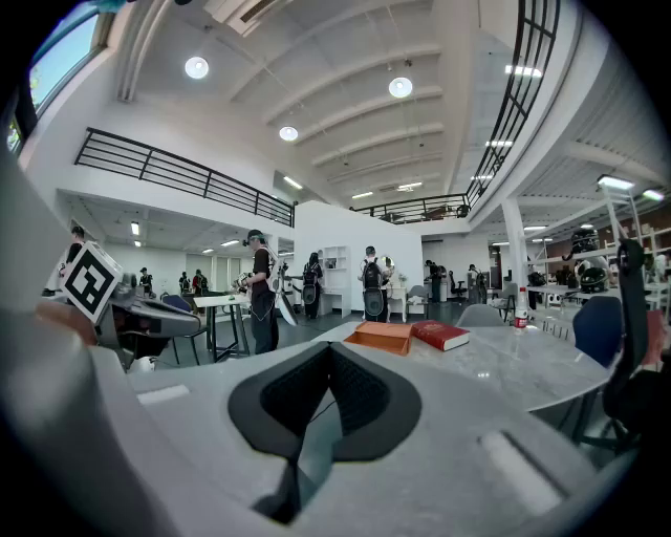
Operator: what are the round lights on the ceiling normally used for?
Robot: they're used to light up the room.
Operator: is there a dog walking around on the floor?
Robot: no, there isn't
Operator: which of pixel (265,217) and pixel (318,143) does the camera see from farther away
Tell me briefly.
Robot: That's pixel (318,143).
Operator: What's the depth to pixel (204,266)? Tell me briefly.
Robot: Maybe 7.24 m.
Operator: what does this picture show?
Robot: a fisheye view from a gripper over a pale table with an orange open box and a red book, in a big white hall with people standing around and black railings up above.
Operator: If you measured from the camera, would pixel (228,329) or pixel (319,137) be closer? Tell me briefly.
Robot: The closer one is pixel (228,329).
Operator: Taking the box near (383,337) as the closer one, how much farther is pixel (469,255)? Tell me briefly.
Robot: Around 3.99 m deeper.
